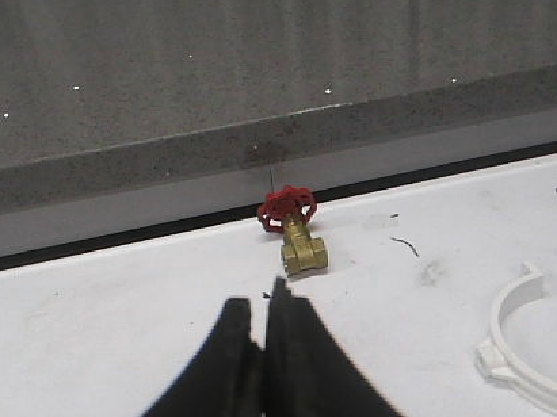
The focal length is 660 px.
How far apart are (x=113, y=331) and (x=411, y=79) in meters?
0.34

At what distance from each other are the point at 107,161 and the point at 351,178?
22.2cm

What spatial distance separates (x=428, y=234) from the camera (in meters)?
0.56

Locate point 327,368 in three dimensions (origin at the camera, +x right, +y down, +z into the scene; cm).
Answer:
(0.7, 2.3, 9.5)

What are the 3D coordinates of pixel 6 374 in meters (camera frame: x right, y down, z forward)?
(-0.192, 0.117, 0.472)

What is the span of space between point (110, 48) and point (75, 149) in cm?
26.1

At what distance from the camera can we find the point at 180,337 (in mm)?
486

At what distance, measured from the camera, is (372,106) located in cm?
57.5

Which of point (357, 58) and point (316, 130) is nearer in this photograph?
point (316, 130)

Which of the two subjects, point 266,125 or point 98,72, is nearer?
point 266,125

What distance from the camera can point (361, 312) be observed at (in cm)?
48.7

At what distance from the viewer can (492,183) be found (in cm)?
61.4

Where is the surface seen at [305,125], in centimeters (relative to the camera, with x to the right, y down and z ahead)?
(2.3, -7.2, 57.2)

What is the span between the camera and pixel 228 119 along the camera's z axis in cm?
56.7

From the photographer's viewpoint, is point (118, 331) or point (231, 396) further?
point (118, 331)

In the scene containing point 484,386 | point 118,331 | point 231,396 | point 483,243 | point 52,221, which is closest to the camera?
point 231,396

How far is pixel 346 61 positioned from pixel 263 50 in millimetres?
101

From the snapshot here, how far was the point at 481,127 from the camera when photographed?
619 mm

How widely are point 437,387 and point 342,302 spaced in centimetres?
10.1

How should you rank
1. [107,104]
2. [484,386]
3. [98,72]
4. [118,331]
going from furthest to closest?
[98,72]
[107,104]
[118,331]
[484,386]

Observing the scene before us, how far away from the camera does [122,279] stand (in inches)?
21.67

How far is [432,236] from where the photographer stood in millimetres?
556

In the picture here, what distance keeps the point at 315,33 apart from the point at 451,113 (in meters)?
0.21
